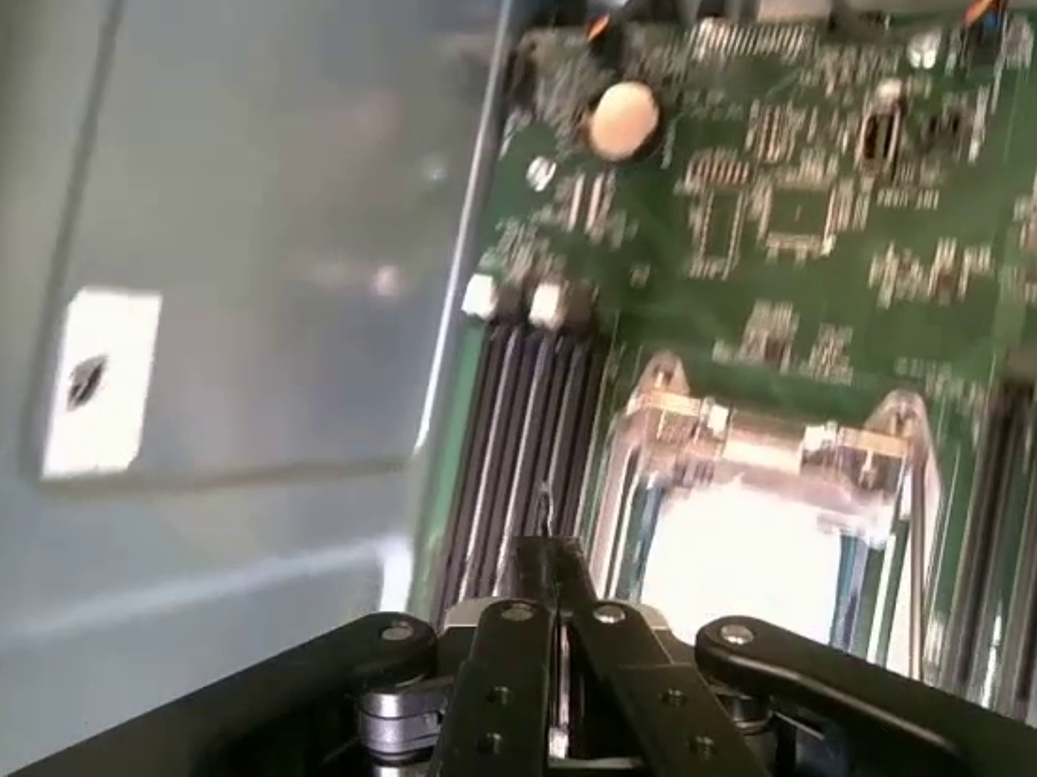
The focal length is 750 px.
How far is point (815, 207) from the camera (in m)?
0.180
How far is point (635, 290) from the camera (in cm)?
19.9
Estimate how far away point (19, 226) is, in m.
0.111
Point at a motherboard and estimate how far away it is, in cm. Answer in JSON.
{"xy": [825, 269], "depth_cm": 17.8}
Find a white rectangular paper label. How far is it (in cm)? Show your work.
Pixel: (110, 326)
Opposite edges: (88, 475), (116, 291)
Size in pixels = sqrt((116 - 88)**2 + (475 - 291)**2) = 186 px
Actual size ~ 3.2 cm
Depth = focal length * actual size / size in pixels = 750 * 3.2 / 186 = 12.9 cm
